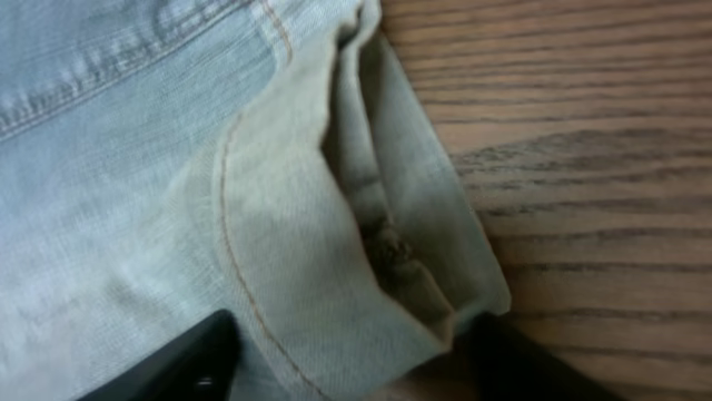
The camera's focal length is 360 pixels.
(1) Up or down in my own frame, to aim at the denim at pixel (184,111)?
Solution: up
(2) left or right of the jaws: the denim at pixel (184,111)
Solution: left
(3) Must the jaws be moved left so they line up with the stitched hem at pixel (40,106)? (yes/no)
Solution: yes
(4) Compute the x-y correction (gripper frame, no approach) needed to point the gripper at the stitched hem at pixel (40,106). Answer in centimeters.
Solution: 13.9cm to the left / 4.3cm up
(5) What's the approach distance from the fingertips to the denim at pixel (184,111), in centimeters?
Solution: 6.6cm
